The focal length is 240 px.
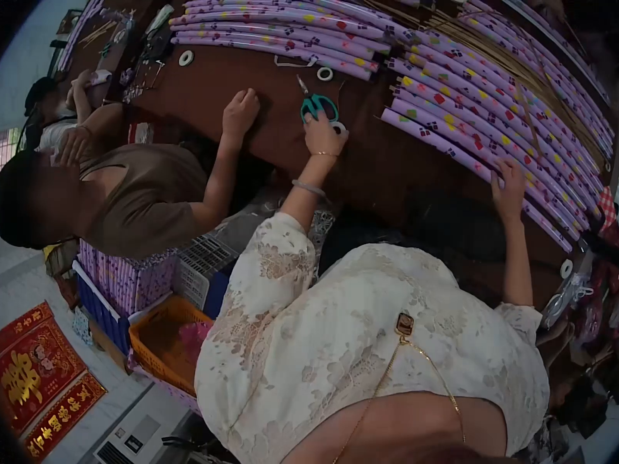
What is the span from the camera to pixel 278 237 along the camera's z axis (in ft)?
1.23

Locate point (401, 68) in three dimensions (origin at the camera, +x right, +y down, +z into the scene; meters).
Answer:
(0.196, -0.359, 0.396)

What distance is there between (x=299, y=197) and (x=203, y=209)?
0.30m

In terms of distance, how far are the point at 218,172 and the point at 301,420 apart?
22.16 inches

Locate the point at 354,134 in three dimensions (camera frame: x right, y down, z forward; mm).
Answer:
(102, -224, 506)

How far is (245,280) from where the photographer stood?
290 millimetres

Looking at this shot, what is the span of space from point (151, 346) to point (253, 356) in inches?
57.91

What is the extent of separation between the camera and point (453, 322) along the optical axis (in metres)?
0.20

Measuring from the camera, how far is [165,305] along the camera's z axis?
3.978ft

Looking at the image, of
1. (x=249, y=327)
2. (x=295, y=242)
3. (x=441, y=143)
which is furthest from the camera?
(x=441, y=143)

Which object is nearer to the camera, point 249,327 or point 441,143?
point 249,327

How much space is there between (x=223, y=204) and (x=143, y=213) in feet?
0.76

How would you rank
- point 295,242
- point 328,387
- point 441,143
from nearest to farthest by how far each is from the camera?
point 328,387 → point 295,242 → point 441,143

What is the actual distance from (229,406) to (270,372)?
0.04 meters

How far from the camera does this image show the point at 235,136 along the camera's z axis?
0.53m

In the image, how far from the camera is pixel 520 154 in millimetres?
367

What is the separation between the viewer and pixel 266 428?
0.13m

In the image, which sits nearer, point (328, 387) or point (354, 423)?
point (354, 423)

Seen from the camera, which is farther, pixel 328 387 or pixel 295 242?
pixel 295 242

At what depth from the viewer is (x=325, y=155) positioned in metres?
0.44

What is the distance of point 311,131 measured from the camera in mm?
464

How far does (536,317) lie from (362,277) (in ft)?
1.23

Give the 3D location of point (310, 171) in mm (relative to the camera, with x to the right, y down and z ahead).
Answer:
(2, -112, 427)
